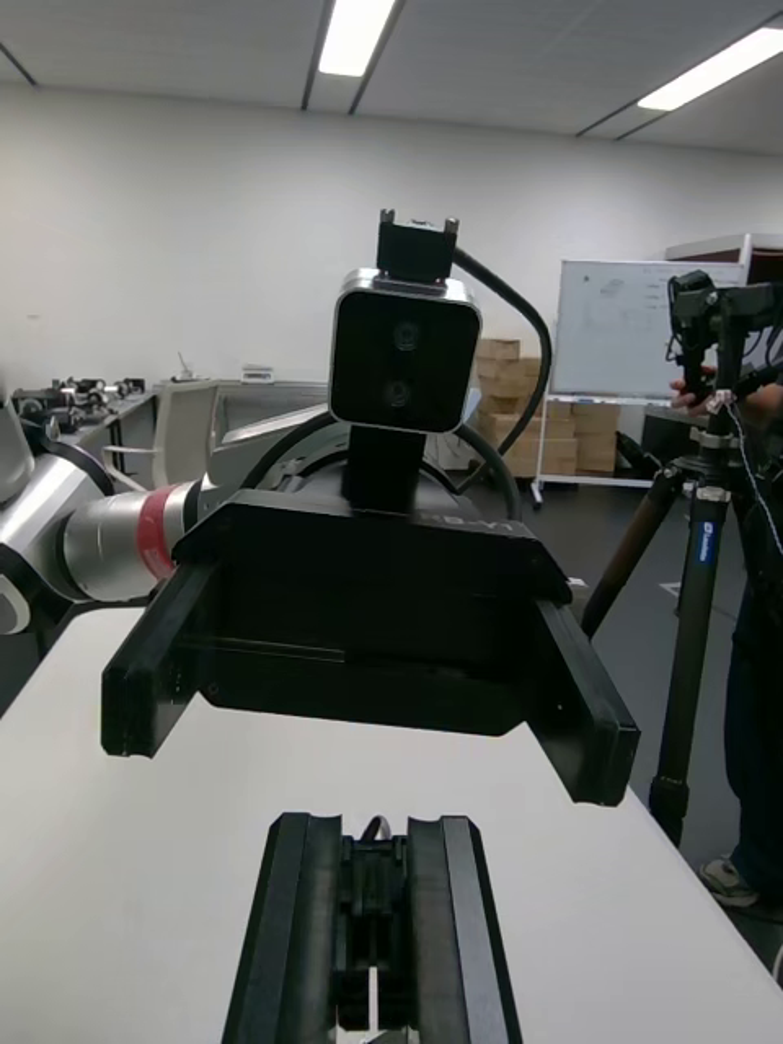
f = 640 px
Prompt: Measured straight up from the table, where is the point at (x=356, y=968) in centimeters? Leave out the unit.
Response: 37.9

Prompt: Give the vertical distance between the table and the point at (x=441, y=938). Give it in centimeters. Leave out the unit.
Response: 38.6

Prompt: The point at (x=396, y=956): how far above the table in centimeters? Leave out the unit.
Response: 38.0

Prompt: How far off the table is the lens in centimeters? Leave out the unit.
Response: 45.9

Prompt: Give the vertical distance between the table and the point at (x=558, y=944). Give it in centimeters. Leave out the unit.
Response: 0.0

